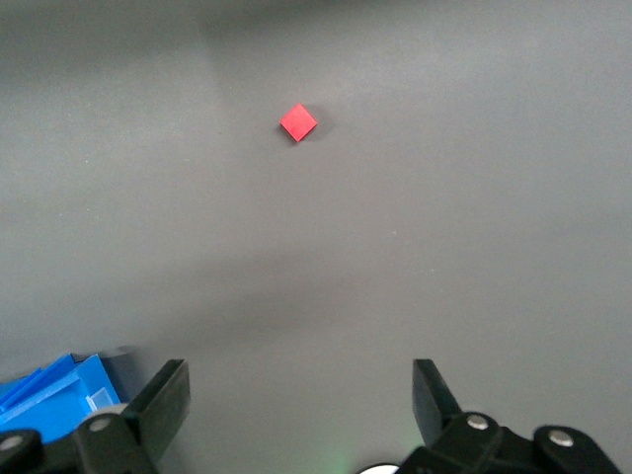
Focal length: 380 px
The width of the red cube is 3.9 cm.
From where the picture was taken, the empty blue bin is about 53.0 cm away.
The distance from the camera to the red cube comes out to 51.4 cm.
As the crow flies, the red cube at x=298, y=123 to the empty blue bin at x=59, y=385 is 49.3 cm.
